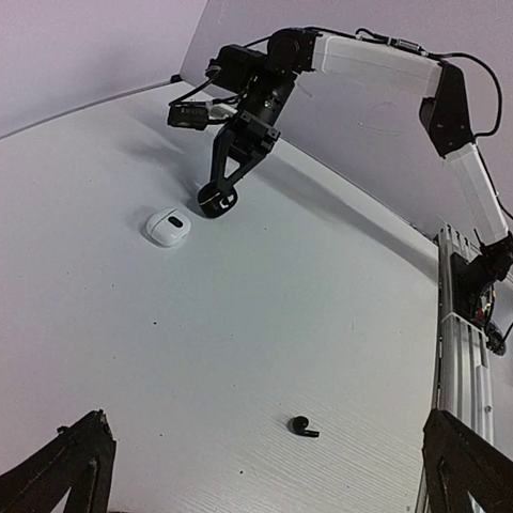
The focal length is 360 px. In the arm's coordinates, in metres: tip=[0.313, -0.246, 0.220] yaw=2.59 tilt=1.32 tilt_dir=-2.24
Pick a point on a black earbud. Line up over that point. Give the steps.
Black earbud: at (298, 424)
Going straight down, the gripper lands at: (158, 511)
Error right in the picture ≈ 0.120 m
Error up in the picture ≈ 0.097 m
Picture right, in the arm's axes = (cos(yaw), sin(yaw)) = (cos(2.59), sin(2.59)) = (-0.852, 0.524)
Picture up, in the arm's axes = (-sin(yaw), cos(yaw)) = (-0.524, -0.852)
Move = error right × picture right + error up × picture up = 0.120 × (-0.852, 0.524) + 0.097 × (-0.524, -0.852) = (-0.153, -0.020) m
New position = tip + move = (0.313, -0.246) + (-0.153, -0.020) = (0.160, -0.266) m
Distance to move = √((-0.153)² + (-0.020)²) = 0.154 m
Lined up already (within 0.02 m)? 0.154 ≥ 0.02, so no
